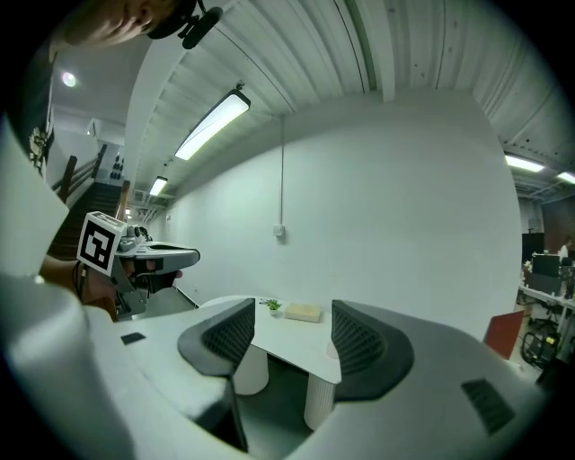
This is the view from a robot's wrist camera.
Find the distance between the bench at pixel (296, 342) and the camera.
22.0 in
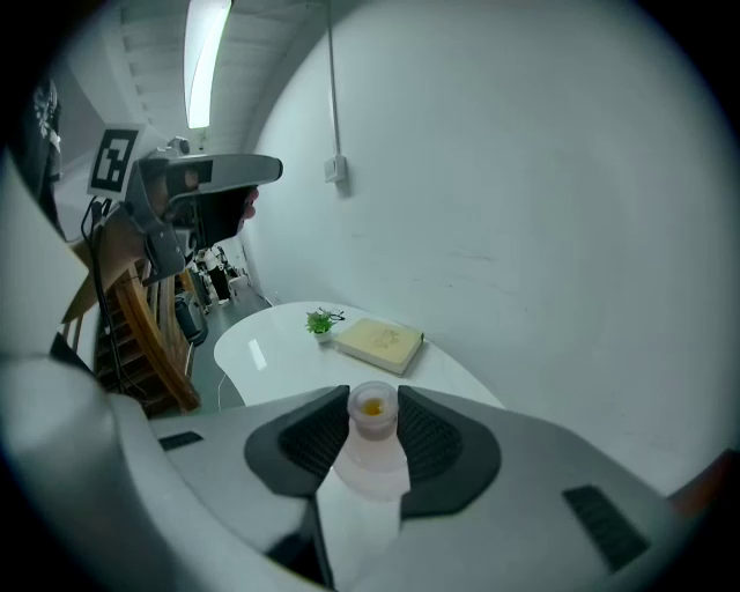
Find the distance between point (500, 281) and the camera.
13.8 in
